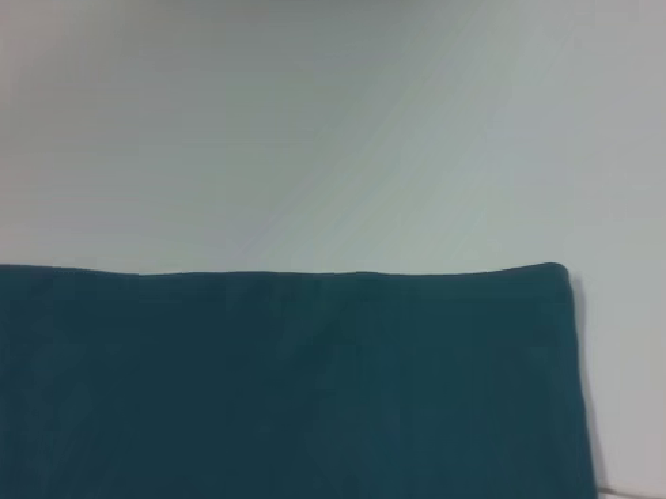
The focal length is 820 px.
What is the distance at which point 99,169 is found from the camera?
599mm

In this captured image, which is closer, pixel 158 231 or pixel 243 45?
pixel 158 231

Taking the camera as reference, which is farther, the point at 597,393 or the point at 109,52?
the point at 109,52

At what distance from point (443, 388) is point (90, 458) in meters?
0.16

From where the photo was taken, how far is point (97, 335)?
0.44m

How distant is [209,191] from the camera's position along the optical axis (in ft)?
1.81

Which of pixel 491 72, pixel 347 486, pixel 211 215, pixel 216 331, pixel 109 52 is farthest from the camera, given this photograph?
pixel 109 52

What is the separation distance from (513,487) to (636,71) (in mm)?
395

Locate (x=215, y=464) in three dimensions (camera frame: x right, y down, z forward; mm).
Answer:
(-51, 93, 357)

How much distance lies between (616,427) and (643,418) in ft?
0.04

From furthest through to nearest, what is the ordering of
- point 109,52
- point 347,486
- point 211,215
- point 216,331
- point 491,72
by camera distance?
point 109,52, point 491,72, point 211,215, point 216,331, point 347,486

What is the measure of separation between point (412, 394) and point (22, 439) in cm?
18.2

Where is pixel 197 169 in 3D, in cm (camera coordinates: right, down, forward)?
(-9.6, -5.7, 58.0)

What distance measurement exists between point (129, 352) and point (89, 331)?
3.4cm

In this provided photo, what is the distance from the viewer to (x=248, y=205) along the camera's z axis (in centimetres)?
53.0

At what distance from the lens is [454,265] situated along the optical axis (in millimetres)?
451

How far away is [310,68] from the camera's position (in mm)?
697

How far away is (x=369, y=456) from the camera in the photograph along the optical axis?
1.146ft

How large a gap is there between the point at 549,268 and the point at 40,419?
26.7cm

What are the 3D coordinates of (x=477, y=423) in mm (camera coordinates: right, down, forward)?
(62, 75, 357)

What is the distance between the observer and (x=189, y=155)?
1.959ft

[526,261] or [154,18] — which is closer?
[526,261]

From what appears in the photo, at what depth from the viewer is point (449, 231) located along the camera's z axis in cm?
47.9
